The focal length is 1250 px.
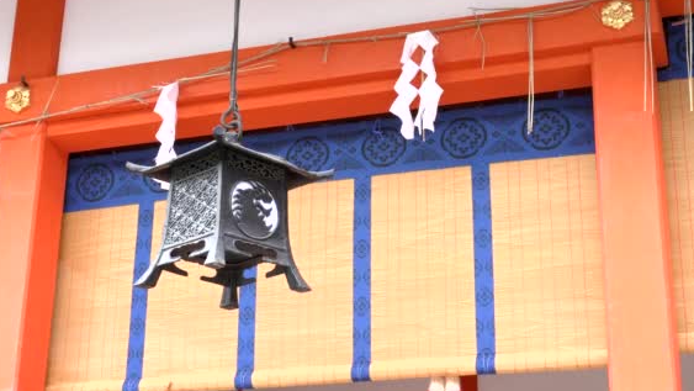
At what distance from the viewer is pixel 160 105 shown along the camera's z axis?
16.2 feet

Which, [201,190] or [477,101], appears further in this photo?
[477,101]

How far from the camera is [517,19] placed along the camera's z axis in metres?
4.62

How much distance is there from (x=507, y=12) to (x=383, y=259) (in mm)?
1037

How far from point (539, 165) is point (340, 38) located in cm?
91

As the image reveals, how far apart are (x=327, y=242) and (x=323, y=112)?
52 cm

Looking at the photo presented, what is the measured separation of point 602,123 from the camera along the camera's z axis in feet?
14.5

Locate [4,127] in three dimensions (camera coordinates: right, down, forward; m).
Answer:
(-1.45, -0.29, 5.28)

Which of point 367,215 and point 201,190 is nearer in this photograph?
point 201,190

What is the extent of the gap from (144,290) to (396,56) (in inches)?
55.1

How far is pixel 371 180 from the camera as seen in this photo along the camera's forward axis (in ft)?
16.0

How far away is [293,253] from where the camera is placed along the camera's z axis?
4891 mm

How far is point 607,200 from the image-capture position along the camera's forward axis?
4.30 meters

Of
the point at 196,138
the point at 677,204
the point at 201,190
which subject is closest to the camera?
the point at 201,190

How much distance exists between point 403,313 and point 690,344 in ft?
3.45

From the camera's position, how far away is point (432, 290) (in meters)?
4.65

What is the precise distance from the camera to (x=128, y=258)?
514 centimetres

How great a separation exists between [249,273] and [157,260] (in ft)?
5.12

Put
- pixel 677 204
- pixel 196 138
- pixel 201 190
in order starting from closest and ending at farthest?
pixel 201 190 → pixel 677 204 → pixel 196 138

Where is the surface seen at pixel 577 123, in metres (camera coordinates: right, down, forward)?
(0.87, -0.27, 4.70)

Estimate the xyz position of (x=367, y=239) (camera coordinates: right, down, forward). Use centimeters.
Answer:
(8, 17, 480)

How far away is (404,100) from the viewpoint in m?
4.59

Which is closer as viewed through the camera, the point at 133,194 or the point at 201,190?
the point at 201,190
